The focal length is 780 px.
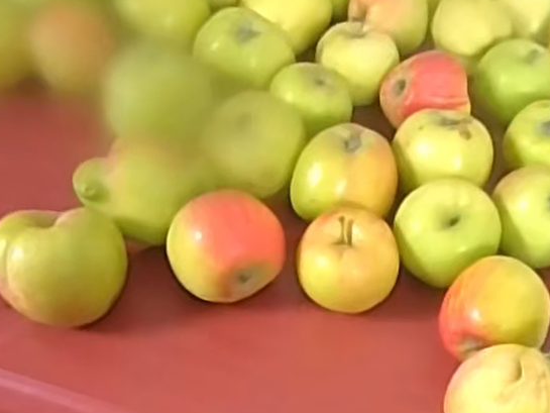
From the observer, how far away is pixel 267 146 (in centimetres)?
47.6

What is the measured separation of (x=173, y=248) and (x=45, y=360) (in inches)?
3.53

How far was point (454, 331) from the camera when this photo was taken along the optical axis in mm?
398

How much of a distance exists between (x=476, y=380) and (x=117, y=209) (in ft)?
0.714

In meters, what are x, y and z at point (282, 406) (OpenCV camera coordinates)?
(0.004, 0.109, 0.422)

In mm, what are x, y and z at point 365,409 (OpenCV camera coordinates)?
(50, 111, 420)

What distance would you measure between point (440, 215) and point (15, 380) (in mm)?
243

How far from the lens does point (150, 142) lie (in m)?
0.472

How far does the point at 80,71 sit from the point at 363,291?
29.4cm

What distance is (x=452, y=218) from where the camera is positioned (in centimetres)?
43.1

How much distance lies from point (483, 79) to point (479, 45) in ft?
0.115

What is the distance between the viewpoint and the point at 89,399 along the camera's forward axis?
0.415m

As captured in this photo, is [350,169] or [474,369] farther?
[350,169]

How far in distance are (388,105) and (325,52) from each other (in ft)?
0.192

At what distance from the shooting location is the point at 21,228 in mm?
410

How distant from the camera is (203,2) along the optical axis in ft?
1.916

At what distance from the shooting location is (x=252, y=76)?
542 millimetres

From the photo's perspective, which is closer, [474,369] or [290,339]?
[474,369]

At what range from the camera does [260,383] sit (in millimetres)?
430

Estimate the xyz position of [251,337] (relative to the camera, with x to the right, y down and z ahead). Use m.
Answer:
(-0.013, 0.075, 0.445)
